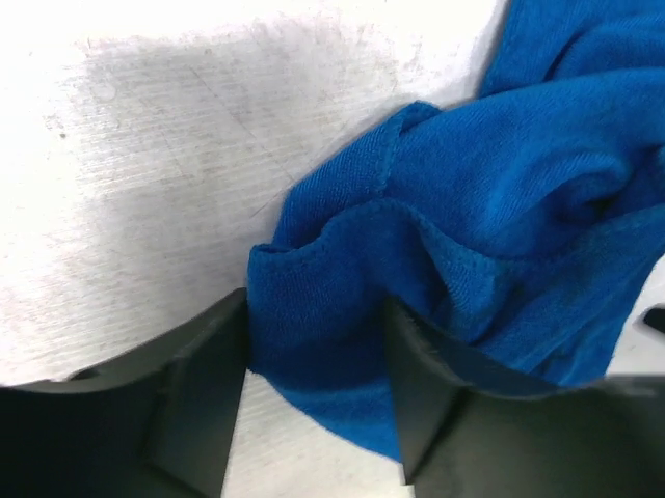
Q: Estimate depth: the surface at 41,358.
A: 13.3 cm
Q: Estimate depth: the surface at 51,105.
A: 10.9 cm
Q: Estimate depth: the surface at 390,465.
A: 22.8 cm
Q: Estimate depth: the surface at 300,155.
A: 14.0 cm
Q: Estimate depth: the surface at 230,206.
A: 13.7 cm
